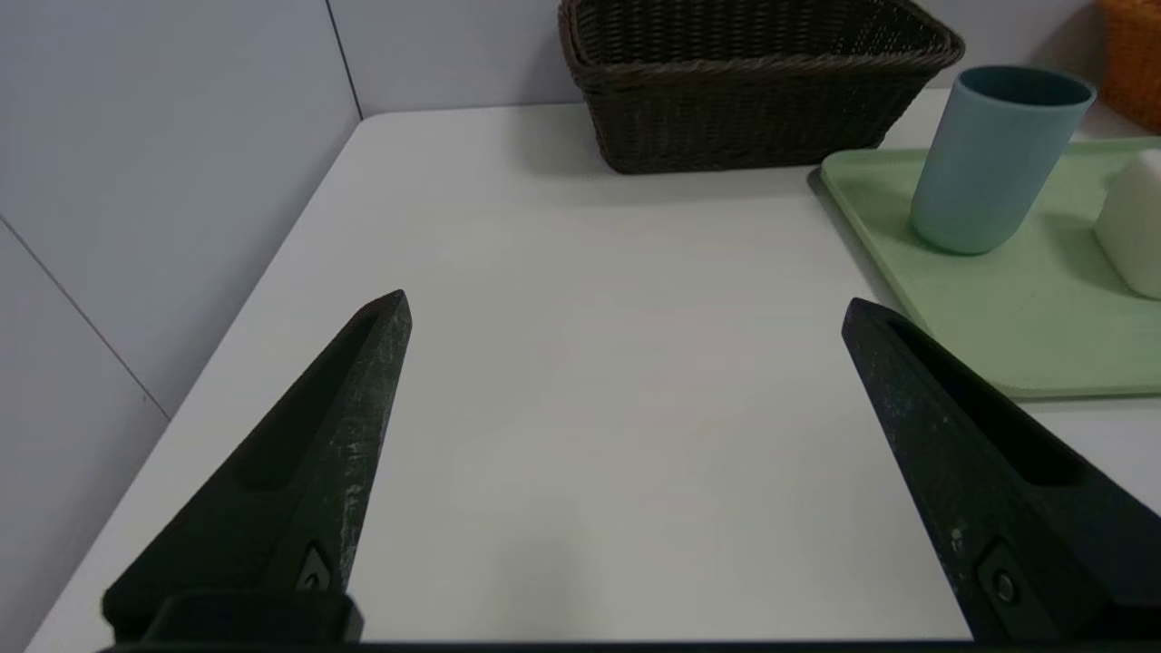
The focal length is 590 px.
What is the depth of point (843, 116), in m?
0.46
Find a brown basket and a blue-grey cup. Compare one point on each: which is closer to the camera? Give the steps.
Brown basket: pixel (727, 84), depth ≈ 41.9 cm
Blue-grey cup: pixel (1013, 112), depth ≈ 32.2 cm
Depths: 32.2 < 41.9
Closer: blue-grey cup
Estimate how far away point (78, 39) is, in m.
0.28
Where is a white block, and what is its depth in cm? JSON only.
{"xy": [1130, 214], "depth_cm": 36.1}
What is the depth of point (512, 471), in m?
0.28
